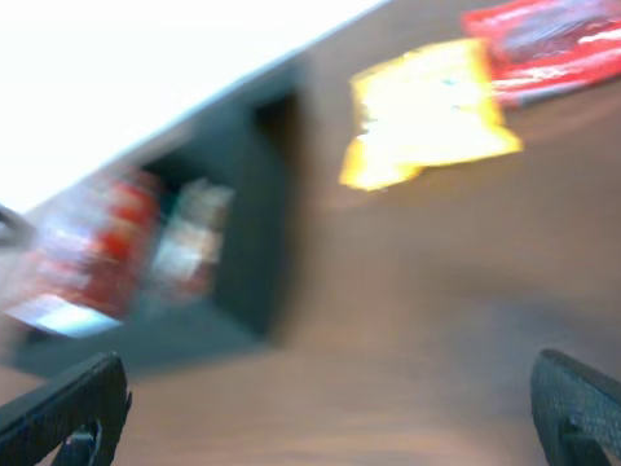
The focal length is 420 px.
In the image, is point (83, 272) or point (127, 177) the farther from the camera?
point (127, 177)

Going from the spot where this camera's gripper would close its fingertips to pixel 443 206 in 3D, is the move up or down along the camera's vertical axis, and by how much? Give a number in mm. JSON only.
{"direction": "up", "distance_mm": 53}

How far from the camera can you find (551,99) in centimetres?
29.0

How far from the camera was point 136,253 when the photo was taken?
35.2cm

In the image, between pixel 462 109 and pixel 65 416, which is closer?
pixel 65 416

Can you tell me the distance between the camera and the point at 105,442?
8.8cm

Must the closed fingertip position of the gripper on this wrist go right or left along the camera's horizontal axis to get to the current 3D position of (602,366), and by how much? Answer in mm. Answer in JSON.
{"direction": "right", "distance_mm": 129}

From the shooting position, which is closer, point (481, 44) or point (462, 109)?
point (462, 109)

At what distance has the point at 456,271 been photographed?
0.252 metres

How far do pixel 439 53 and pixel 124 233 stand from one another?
0.304m

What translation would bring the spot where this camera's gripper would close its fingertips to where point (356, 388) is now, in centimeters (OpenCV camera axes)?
(2.4, 5.6, 14.8)

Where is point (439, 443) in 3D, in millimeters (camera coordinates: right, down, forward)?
(63, 103, 202)

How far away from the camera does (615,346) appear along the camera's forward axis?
186mm

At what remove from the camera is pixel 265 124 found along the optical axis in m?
0.495

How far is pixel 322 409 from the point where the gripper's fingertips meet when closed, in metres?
0.167

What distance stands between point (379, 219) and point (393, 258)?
0.126ft

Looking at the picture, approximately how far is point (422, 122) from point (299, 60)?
0.995 ft

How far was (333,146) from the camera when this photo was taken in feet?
1.304

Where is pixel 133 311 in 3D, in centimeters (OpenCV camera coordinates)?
(-14.0, 6.2, 33.6)

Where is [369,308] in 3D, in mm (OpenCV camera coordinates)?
(38, 49, 270)

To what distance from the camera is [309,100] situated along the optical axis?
47.5cm

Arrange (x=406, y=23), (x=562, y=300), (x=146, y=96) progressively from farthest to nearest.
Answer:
(x=146, y=96) > (x=406, y=23) > (x=562, y=300)

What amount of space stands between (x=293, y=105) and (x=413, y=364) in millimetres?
346

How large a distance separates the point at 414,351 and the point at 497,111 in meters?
0.190

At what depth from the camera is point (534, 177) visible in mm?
260

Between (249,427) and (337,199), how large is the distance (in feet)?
0.599

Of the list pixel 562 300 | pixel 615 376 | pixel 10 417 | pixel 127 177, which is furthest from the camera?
pixel 127 177
